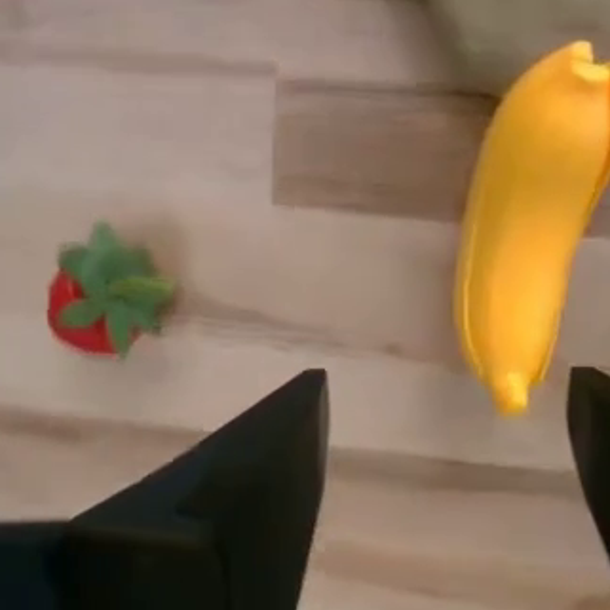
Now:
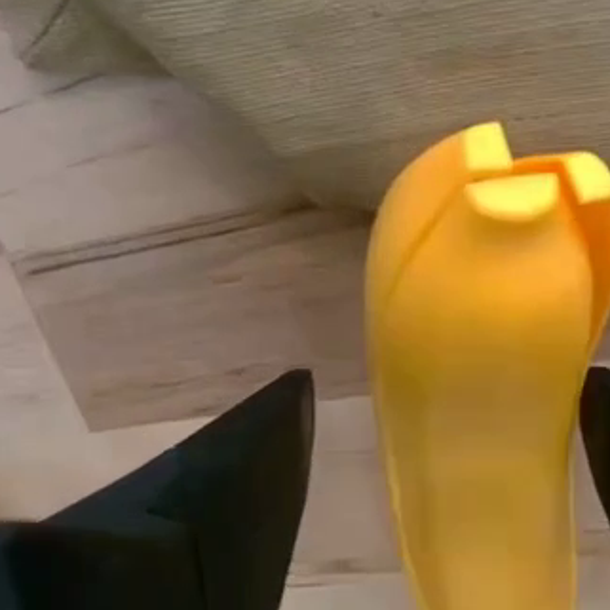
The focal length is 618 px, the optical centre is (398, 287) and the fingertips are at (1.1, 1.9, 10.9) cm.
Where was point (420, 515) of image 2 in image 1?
[484, 263]
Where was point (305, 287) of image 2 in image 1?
[440, 142]
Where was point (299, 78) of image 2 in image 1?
[489, 12]
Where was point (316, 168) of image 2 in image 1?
[478, 65]
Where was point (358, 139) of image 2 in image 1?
[506, 54]
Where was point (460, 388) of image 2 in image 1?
[534, 178]
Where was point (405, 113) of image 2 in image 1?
[536, 45]
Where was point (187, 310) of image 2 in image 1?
[367, 139]
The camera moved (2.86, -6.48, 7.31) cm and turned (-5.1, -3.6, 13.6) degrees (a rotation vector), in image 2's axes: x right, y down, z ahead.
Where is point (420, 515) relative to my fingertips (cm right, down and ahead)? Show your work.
Match in image 1: (484, 263)
Lens distortion: small
Without the rotation = (484, 263) rotated by (5.1, 3.6, -13.6) degrees = (510, 183)
Parallax in y = 183 − 515 = -332 px
Pixels from centre = 183 − 287 = -104 px
Depth = (focal length × move down − pixels from centre × move ahead) ÷ parallax = (618 × (-6.48) − (-104) × 7.31) ÷ (-332) = (-4004.64 − (-760.24)) ÷ (-332) = -3244.4 ÷ (-332) = 9.8 cm
Right of the camera = (x − centre x) × depth ÷ focal length = (420 − 398) × 9.8 ÷ 618 = 0.3 cm
Down from the camera = (y − centre y) × depth ÷ focal length = (515 − 287) × 9.8 ÷ 618 = 3.6 cm
From the fingertips = (right, down, depth) − fingertips = (0.3, 3.6, 9.8) − (1.1, 1.9, 10.9) = (-0.8, 1.7, -1.1) cm
Would closing now pinch that exact spot? maybe
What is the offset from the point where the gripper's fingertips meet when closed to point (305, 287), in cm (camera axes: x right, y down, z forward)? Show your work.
Match in image 1: (440, 142)
Lens distortion: small
Without the rotation = (440, 142) rotated by (5.1, 3.6, -13.6) degrees = (437, 72)
Parallax in y = 72 − 287 = -215 px
Pixels from centre = 72 − 287 = -215 px
Depth = (focal length × move down − pixels from centre × move ahead) ÷ parallax = (618 × (-6.48) − (-215) × 7.31) ÷ (-215) = (-4004.64 − (-1571.65)) ÷ (-215) = -2432.99 ÷ (-215) = 11.3 cm
Right of the camera = (x − centre x) × depth ÷ focal length = (305 − 398) × 11.3 ÷ 618 = -1.7 cm
Down from the camera = (y − centre y) × depth ÷ focal length = (287 − 287) × 11.3 ÷ 618 = 0.0 cm
From the fingertips = (right, down, depth) − fingertips = (-1.7, 0.0, 11.3) − (1.1, 1.9, 10.9) = (-2.8, -1.9, 0.4) cm
Would closing now pinch that exact spot? maybe
